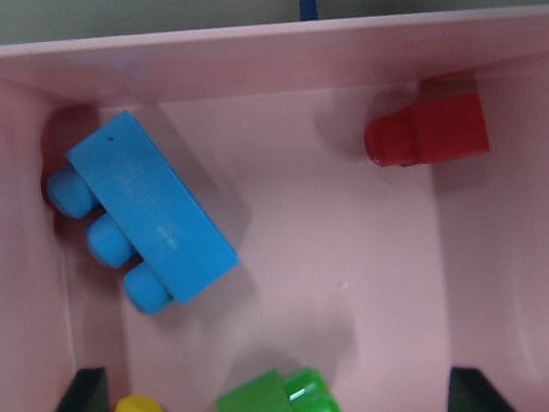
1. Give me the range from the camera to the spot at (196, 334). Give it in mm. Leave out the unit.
312
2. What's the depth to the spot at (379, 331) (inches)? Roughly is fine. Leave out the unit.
13
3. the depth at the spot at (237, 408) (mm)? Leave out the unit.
293
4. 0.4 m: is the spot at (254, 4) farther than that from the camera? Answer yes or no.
no
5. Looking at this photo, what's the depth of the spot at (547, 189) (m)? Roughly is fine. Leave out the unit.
0.33
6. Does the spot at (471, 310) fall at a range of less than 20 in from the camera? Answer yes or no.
yes
